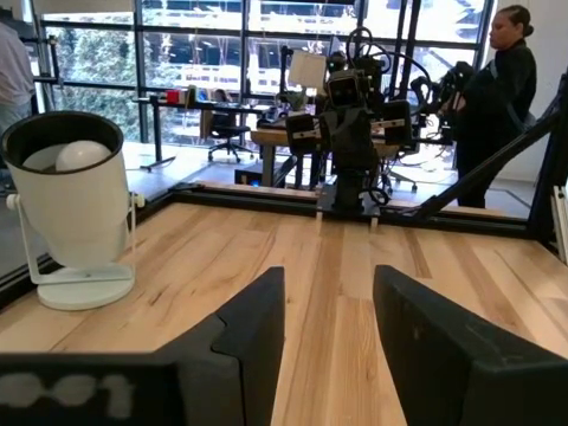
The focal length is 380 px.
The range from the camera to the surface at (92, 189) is 38.2 cm.
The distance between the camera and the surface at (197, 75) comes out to 405.9 cm.
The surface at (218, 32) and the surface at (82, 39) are 148.4 cm apart.
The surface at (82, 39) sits 413.8 cm from the camera.
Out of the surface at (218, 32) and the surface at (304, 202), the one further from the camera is the surface at (218, 32).
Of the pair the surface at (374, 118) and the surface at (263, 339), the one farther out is the surface at (374, 118).
